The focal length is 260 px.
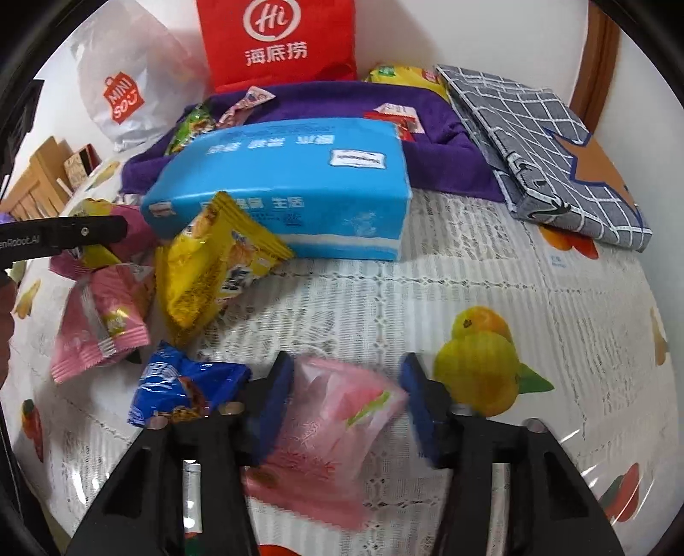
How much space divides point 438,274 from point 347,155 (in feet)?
0.284

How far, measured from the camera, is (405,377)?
0.108 m

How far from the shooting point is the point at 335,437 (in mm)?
98

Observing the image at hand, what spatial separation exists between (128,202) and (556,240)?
431 millimetres

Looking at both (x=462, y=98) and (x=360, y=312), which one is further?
(x=462, y=98)

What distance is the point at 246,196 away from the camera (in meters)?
0.113

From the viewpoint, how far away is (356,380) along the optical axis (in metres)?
0.110

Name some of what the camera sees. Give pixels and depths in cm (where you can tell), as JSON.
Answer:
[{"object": "pale pink peach-print candy pouch", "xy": [337, 419], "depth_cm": 10.2}, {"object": "yellow biscuit packet", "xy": [210, 265], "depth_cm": 10.3}, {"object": "darker pink wafer packet", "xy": [102, 316]}, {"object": "blue plastic-wrapped tissue pack", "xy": [281, 188], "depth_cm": 11.1}, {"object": "blue foil cookie packet", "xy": [179, 385], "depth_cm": 9.9}]

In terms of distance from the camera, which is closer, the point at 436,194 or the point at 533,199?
the point at 533,199

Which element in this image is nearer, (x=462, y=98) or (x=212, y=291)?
(x=212, y=291)

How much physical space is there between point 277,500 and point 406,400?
0.072 meters

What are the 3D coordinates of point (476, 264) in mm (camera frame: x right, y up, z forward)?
(84, 17, 157)

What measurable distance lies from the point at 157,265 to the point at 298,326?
9.8cm

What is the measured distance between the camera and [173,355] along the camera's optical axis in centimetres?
10.9

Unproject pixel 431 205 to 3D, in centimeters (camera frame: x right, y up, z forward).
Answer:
(6.4, 6.5, 18.7)

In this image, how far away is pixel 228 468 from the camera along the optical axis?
5.0cm

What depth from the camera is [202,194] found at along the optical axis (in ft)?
0.371

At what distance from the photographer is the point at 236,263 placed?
11.6cm
